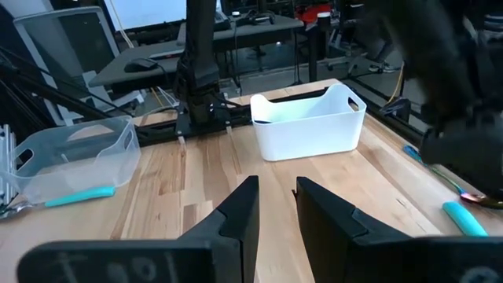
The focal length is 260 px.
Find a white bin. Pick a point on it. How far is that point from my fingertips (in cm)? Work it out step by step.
Where the fingertips would meet: at (281, 184), depth: about 10.9 cm
White bin: at (310, 126), depth: about 42.2 cm
Ahead = object depth - fingertip depth = 42.2 - 10.9 = 31.3 cm
Right of the fingertips: about 7.8 cm
Down from the fingertips: about -4.2 cm
Straight-line distance = sqrt(ahead^2 + right^2 + down^2) = sqrt(31.3^2 + 7.8^2 + (-4.2)^2) = 32.5 cm
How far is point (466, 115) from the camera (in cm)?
21.0
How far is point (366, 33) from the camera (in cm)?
283.9
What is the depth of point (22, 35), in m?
1.39
